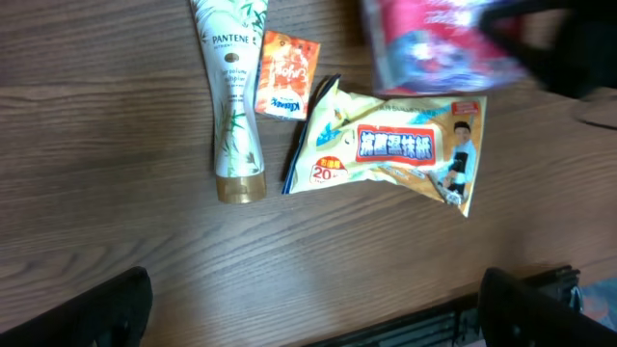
1. Can you tell how far the spot at pixel x=477, y=130 is from the camera in cm? Answer in a sentence.
It's about 34.4 cm away.
2. Determine whether the spot at pixel x=600, y=227 is positioned at a distance of less than 40 cm from the camera.
no
3. Compute the depth of the spot at pixel x=493, y=82 in camera coordinates. In cm, please. Answer in a sentence.
Its depth is about 26.7 cm.
4. Need depth of the spot at pixel x=417, y=155 from the camera. In cm, please. Tell me briefly.
Approximately 33.1 cm.
5. Distance of the spot at pixel x=477, y=130 relative to the spot at pixel x=600, y=227 in cm? Tell me briefly.
Just about 39.8 cm.
6. Please tell me the depth of the spot at pixel x=453, y=62 as seen from the camera. In cm, please. Answer in a sentence.
The spot at pixel x=453, y=62 sits about 25.8 cm away.
7. What is the distance between the camera and the spot at pixel x=508, y=177 in cm? Tell me briefly.
Around 44.7 cm.
8. What's the camera's distance to the spot at pixel x=266, y=170 in cm? Tell me briefly.
Depth: 34.5 cm.
